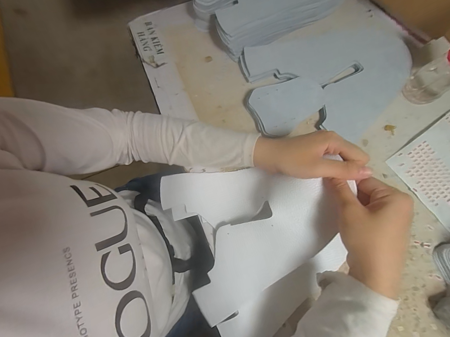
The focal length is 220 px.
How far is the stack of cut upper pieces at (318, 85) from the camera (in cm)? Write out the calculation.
Edges: (246, 101), (410, 75)
Actual size ≈ 28.7 cm
Size in the image = √((410 - 246)² + (101 - 75)²) = 166 px
Distance = focal length × actual size / size in the image = 220 × 28.7 / 166 = 38.0 cm
